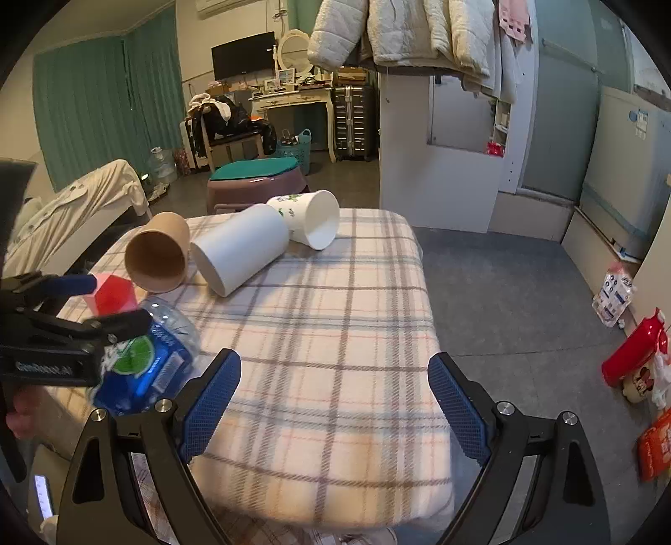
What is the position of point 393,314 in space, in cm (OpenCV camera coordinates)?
(5.5, 3.1, 23.8)

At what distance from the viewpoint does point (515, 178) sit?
1.02m

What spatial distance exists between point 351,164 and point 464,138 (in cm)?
125.2

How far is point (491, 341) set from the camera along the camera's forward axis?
771mm

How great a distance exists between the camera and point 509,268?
3.386 feet

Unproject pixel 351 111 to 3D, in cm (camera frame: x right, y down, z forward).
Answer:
(13.7, -143.7, 183.5)

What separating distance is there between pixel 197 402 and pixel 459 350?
85.3 centimetres

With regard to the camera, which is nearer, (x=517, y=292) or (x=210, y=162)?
(x=517, y=292)

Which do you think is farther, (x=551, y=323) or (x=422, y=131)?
(x=422, y=131)

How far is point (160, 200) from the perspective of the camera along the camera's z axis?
1.98 metres

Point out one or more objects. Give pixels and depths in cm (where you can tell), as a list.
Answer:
- plaid table (336,319): 23.9 cm
- pink faceted box (111,296)
- brown cup (157,258): 31.6 cm
- bed (63,218)
- plain white cup (241,254): 24.9 cm

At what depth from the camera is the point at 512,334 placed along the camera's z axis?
777 mm

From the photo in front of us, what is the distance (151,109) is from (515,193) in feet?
13.34

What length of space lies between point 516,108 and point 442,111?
385 mm

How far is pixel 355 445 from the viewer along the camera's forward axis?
154mm

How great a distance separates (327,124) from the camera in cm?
207.2

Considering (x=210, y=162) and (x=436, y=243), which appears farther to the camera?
(x=210, y=162)

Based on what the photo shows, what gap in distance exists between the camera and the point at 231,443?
155 millimetres
